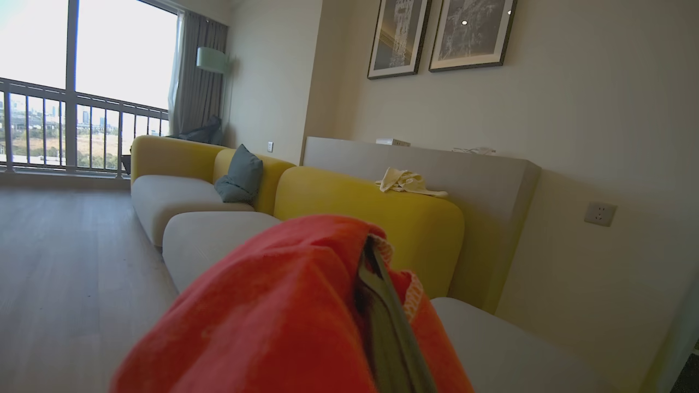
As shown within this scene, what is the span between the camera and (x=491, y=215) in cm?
101.4

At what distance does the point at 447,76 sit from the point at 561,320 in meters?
1.245

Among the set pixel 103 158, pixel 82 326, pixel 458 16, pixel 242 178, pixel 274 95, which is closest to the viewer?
pixel 82 326

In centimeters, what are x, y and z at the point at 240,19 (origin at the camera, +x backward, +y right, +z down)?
(-278.8, -115.1, -186.8)

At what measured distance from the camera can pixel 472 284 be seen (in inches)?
41.42

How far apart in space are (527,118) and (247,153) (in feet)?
5.262

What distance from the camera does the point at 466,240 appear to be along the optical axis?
3.517 ft

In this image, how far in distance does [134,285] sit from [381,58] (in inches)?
73.18

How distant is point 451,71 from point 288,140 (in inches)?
49.03

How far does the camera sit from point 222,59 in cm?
285.5

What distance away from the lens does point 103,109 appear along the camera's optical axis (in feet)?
8.347

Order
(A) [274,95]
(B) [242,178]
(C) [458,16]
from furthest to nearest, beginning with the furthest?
(A) [274,95], (B) [242,178], (C) [458,16]

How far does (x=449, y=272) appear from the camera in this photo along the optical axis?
1.017 m

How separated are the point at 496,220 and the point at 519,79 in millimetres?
681

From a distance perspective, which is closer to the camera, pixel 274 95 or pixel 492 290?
pixel 492 290

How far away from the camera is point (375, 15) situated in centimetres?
180.9

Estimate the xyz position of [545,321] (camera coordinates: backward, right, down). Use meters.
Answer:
(-1.107, 0.808, 0.515)

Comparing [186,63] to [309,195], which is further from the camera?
[186,63]

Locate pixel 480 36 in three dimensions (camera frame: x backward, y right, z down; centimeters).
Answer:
(-130.0, 63.6, -78.2)

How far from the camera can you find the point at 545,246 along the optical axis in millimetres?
1116

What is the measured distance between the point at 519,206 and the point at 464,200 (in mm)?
195

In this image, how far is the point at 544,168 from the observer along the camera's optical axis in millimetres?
1123

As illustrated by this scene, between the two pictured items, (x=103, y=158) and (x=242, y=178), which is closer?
(x=242, y=178)
